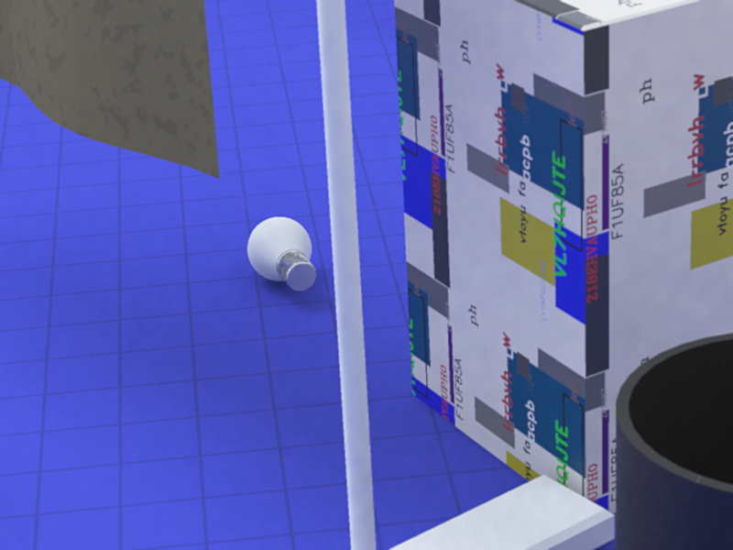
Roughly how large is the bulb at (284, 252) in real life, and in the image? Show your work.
True size ≈ 2.3 cm
Endpoints: (273, 279), (298, 223)
Size in the image = sqrt((298 - 273)^2 + (279 - 223)^2) = 61 px
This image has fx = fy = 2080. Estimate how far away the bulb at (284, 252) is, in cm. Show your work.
Distance = focal length * true size / size in the image = 2080 * 2.3 / 61 = 78.4 cm
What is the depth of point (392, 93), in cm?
94.9
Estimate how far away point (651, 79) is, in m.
0.571
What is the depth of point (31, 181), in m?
0.878
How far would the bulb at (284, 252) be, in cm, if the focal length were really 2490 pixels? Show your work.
Distance = focal length * true size / size in the image = 2490 * 2.3 / 61 = 93.9 cm
